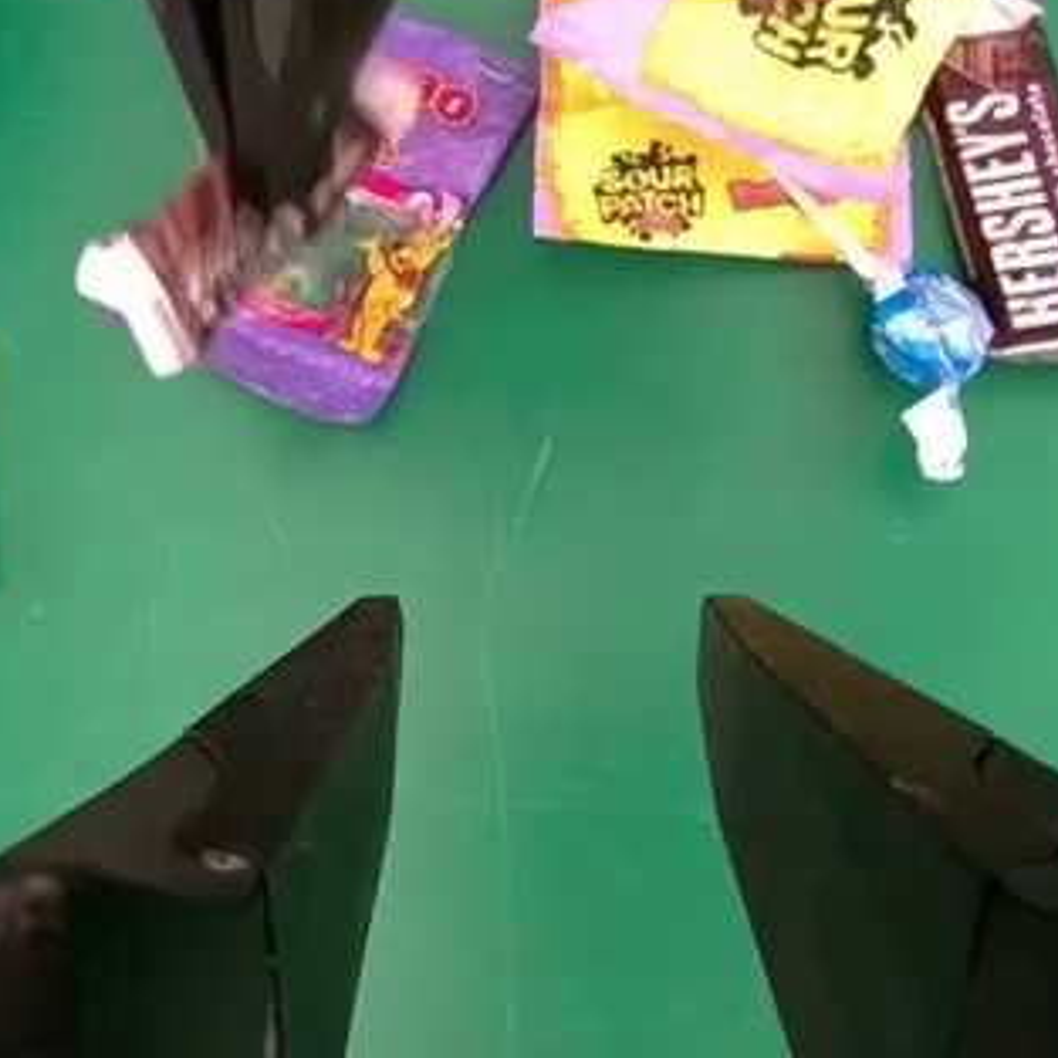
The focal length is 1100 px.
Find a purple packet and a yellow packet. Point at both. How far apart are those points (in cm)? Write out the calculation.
Purple packet: pixel (312, 346), depth: about 23.6 cm
Yellow packet: pixel (799, 59), depth: about 22.6 cm
Difference in the image plane: about 11.8 cm
Depth difference = 23.6 - 22.6 = 1.0 cm
Straight-line distance = sqrt(difference in the image plane^2 + depth difference^2) = sqrt(11.8^2 + 1.0^2) = 11.8 cm
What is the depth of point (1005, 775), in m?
0.07
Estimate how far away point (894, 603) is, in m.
0.22
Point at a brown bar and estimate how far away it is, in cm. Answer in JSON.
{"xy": [1032, 241], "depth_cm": 21.8}
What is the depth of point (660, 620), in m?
0.22
